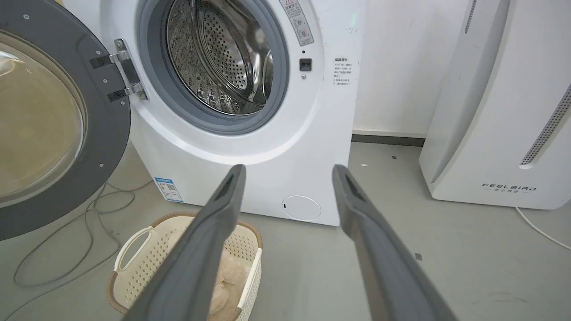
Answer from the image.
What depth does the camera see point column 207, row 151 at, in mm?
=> ~603 mm
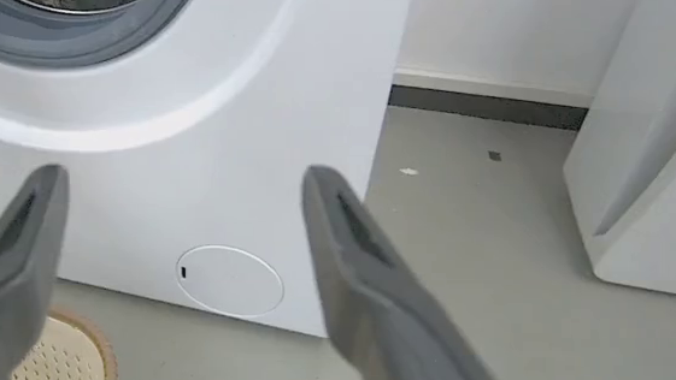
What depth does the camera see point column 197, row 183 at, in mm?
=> ~530 mm
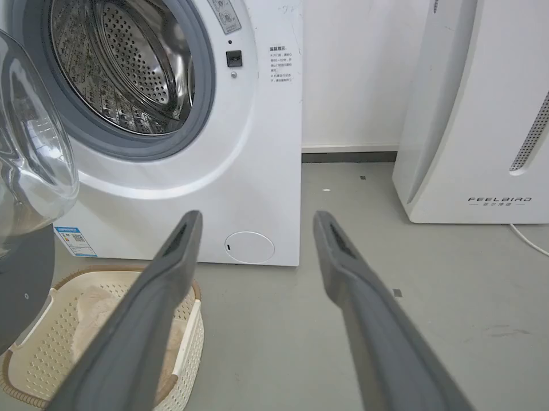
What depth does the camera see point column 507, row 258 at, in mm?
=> ~697 mm
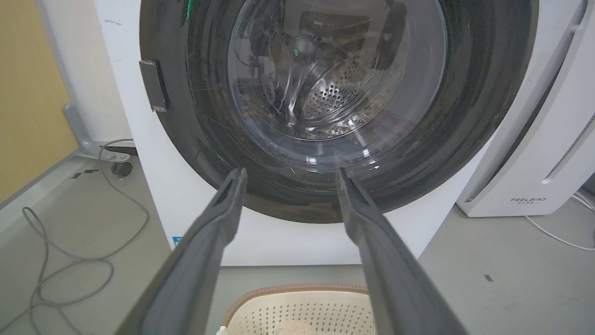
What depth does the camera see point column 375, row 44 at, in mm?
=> ~338 mm
